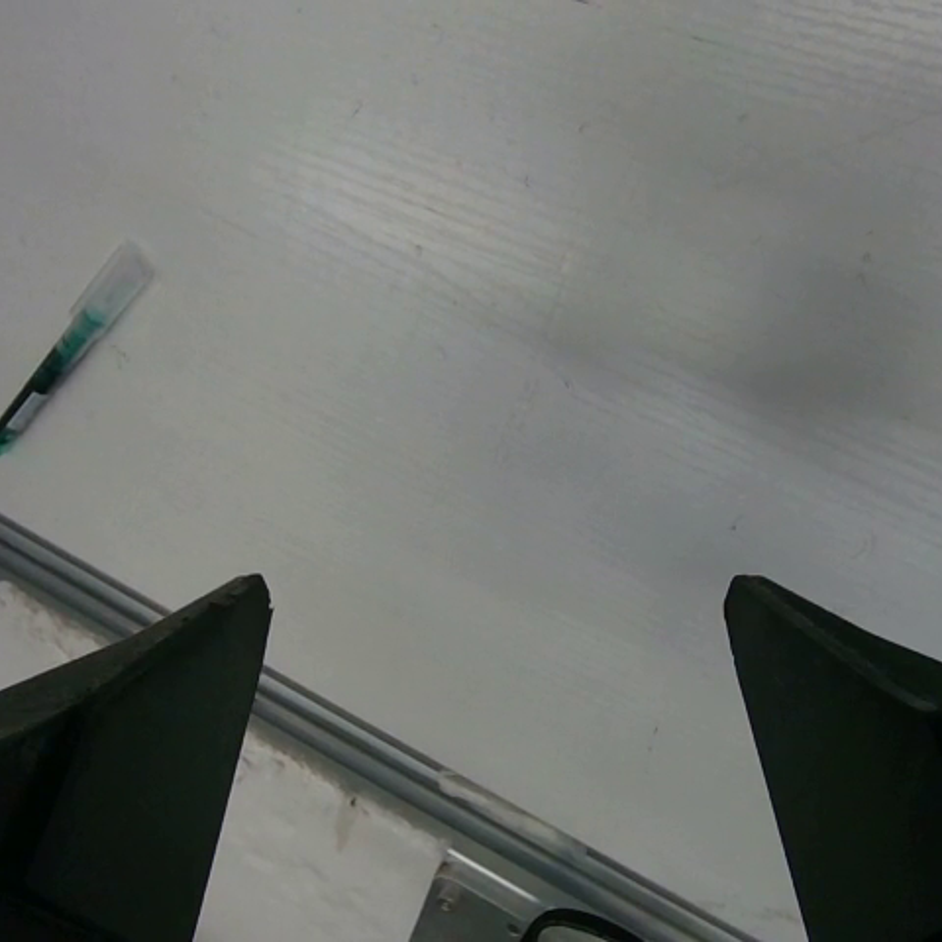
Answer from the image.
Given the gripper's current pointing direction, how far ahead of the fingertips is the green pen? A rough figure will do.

0.16 m

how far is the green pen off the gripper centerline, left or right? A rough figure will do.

0.13 m left

